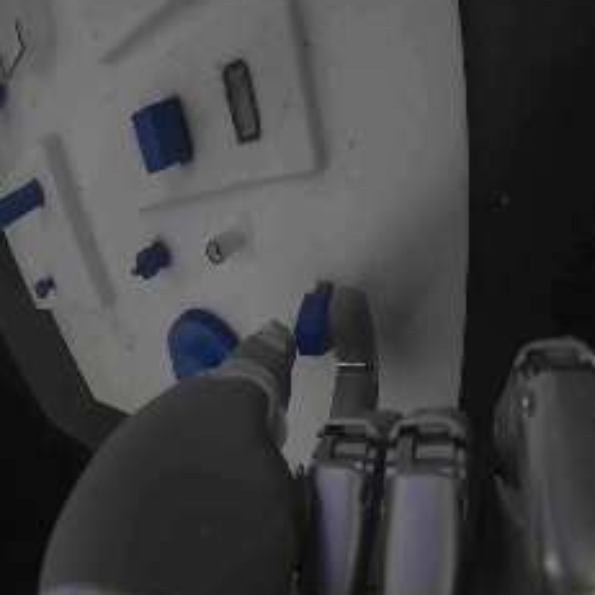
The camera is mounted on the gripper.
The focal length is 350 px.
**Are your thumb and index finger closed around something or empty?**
Closed around something

**How far do you reckon the small blue peg near (312, 312) is from the point at (459, 65) (cm)?**
8.7 cm

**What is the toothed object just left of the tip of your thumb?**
A gear

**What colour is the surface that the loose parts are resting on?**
White

